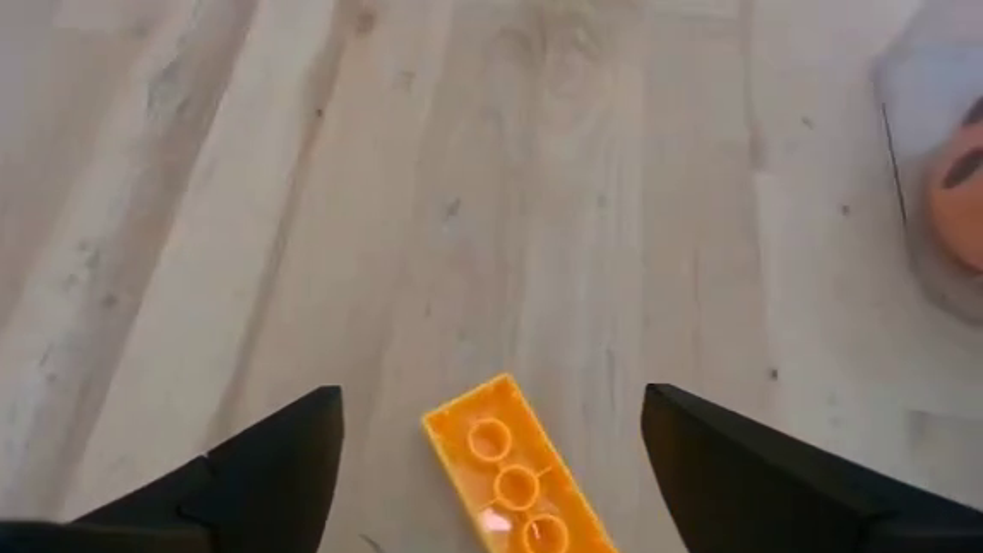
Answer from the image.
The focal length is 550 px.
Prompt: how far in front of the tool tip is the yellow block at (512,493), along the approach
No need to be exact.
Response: 4 centimeters

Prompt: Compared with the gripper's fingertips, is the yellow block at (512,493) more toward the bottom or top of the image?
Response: bottom

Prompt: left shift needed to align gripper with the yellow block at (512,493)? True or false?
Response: false

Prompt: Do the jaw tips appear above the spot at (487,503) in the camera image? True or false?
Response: true

